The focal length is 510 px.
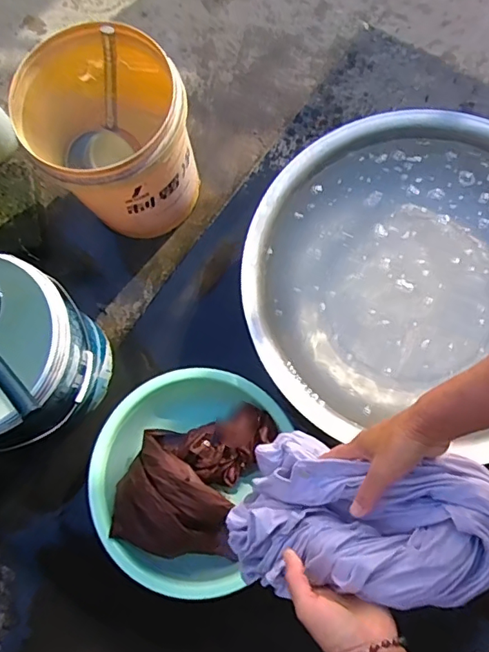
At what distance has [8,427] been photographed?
2.600 ft

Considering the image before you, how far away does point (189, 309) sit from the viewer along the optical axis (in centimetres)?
116.6

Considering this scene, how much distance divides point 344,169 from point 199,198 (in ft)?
1.13

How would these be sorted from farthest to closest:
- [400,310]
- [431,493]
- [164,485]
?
[400,310]
[164,485]
[431,493]

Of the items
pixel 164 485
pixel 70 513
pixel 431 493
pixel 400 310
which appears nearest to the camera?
pixel 431 493

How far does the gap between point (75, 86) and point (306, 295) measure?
57.6 centimetres

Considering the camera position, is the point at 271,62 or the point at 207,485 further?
the point at 271,62

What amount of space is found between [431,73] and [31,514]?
4.379 feet

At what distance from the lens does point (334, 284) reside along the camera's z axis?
99.0cm

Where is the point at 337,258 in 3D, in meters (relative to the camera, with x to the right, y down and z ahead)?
(0.183, -0.133, 0.998)

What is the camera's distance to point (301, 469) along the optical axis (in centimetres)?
52.6

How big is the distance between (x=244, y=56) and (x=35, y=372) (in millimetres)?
898

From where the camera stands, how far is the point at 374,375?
1.03 metres

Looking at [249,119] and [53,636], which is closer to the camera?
[53,636]

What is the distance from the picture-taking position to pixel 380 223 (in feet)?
3.29

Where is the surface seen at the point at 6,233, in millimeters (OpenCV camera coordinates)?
(-514, -200, 1109)

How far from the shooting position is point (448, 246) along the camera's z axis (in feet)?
3.27

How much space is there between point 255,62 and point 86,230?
57.4 centimetres

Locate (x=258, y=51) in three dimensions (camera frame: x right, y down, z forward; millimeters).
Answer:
(34, -666, 1231)

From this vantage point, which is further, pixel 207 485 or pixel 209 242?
pixel 209 242

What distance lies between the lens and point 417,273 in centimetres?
97.0

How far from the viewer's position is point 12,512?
1.07 meters

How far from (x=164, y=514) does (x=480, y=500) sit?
0.57 meters
